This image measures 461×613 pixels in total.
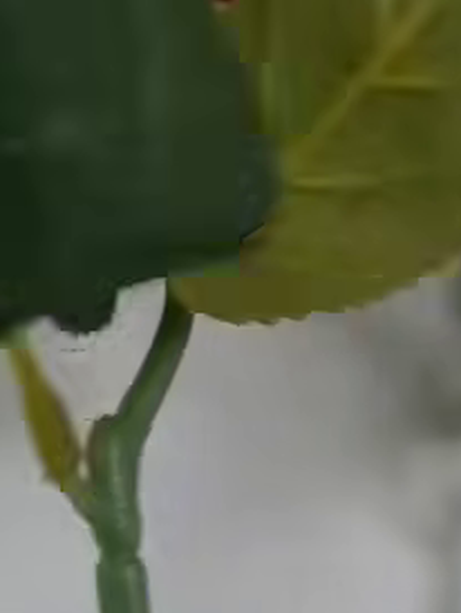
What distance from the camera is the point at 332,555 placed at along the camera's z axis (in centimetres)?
17.1

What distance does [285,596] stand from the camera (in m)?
0.17

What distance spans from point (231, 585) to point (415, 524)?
4.0 cm

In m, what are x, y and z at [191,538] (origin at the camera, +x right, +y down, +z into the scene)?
(-0.007, 0.042, 0.162)

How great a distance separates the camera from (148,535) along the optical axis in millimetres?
160

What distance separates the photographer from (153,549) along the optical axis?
0.16m

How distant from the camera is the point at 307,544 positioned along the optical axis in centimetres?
17.0

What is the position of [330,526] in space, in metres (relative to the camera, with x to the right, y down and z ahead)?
(0.019, 0.043, 0.172)

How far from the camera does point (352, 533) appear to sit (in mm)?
174

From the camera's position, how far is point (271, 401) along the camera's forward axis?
0.17 meters

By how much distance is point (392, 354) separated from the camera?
0.18 metres

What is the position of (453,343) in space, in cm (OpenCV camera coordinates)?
(4.6, 0.8, 18.6)

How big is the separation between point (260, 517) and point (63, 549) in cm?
3.7

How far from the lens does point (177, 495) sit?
16.2cm
